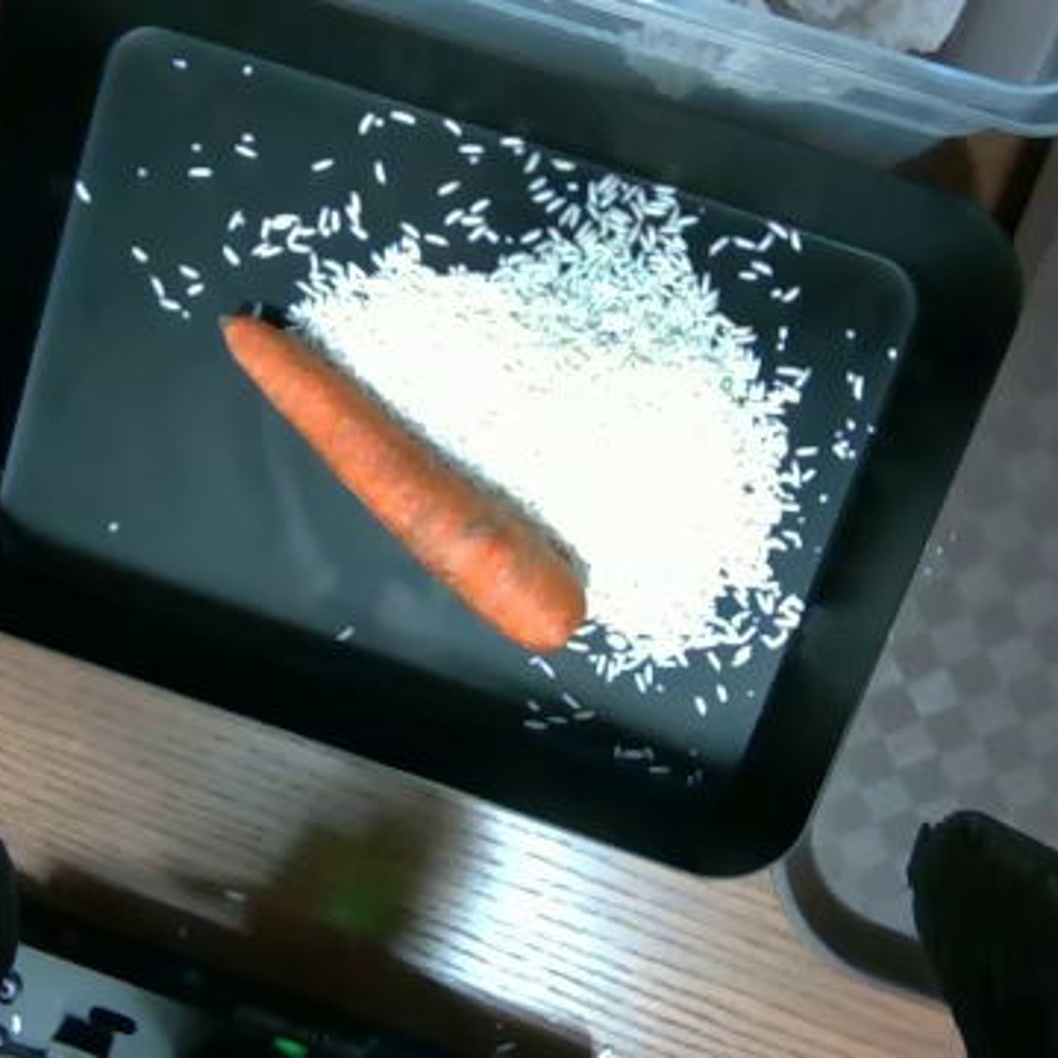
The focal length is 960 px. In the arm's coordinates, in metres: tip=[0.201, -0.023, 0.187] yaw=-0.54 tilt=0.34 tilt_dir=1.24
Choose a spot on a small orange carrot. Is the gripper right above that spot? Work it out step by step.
Small orange carrot: at (471, 542)
Where the gripper would land: (498, 575)
Offset right in the picture ≈ -0.008 m
Offset up in the picture ≈ 0.009 m
Picture right, in the arm's axes = (cos(yaw), sin(yaw)) = (cos(-0.54), sin(-0.54)) = (0.858, -0.514)
Picture up, in the arm's axes = (-sin(yaw), cos(yaw)) = (0.514, 0.858)
Move = offset right * picture right + offset up * picture up = -0.008 * (0.858, -0.514) + 0.009 * (0.514, 0.858) = (-0.002, 0.012) m
Goal = tip + move = (0.201, -0.023) + (-0.002, 0.012) = (0.199, -0.011) m
Distance to move = sqrt((-0.002)^2 + 0.012^2) = 0.012 m
Lined up (within 0.02 m)? 0.012 < 0.02, so yes
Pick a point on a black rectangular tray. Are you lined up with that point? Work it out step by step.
Black rectangular tray: at (60, 365)
Where the gripper would land: (498, 575)
Offset right in the picture ≈ -0.139 m
Offset up in the picture ≈ 0.058 m
Picture right, in the arm's axes = (cos(yaw), sin(yaw)) = (cos(-0.54), sin(-0.54)) = (0.858, -0.514)
Picture up, in the arm's axes = (-sin(yaw), cos(yaw)) = (0.514, 0.858)
Move = offset right * picture right + offset up * picture up = -0.139 * (0.858, -0.514) + 0.058 * (0.514, 0.858) = (-0.089, 0.121) m
Goal = tip + move = (0.201, -0.023) + (-0.089, 0.121) = (0.112, 0.098) m
Distance to move = sqrt((-0.089)^2 + 0.121^2) = 0.150 m
Lined up (within 0.02 m)? 0.150 >= 0.02, so no
